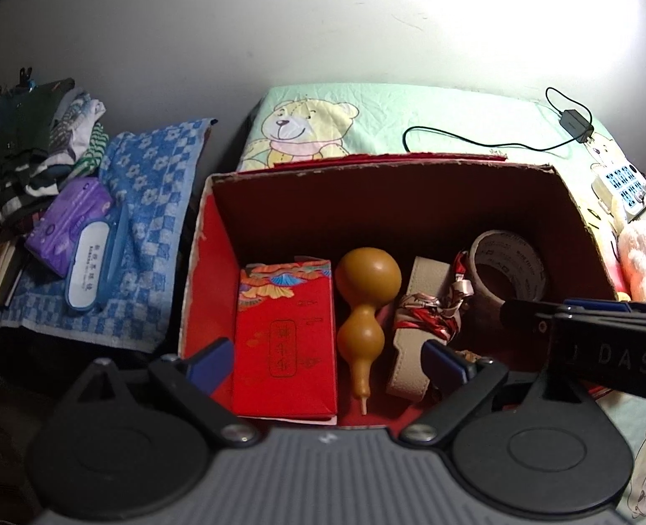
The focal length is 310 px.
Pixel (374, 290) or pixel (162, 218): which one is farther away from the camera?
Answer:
pixel (162, 218)
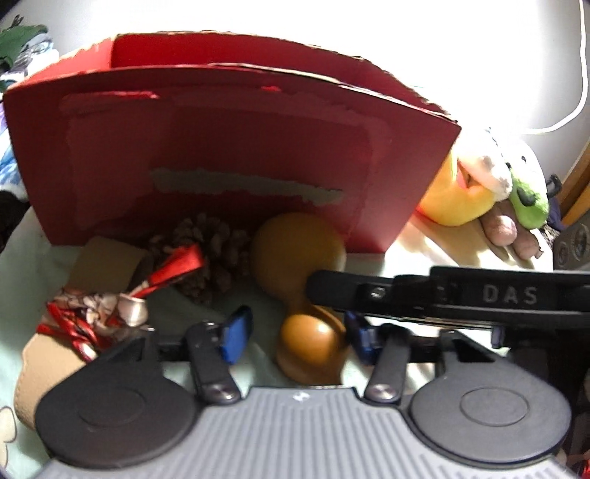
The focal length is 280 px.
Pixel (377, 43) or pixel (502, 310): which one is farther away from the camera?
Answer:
pixel (377, 43)
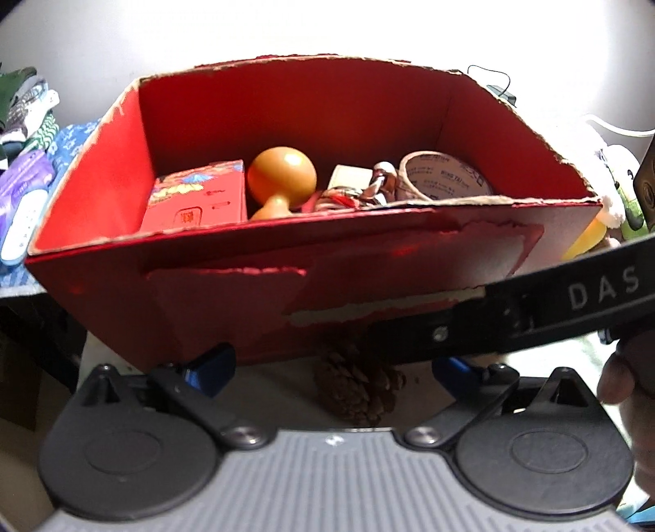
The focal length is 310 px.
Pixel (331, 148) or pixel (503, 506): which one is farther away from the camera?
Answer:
pixel (331, 148)
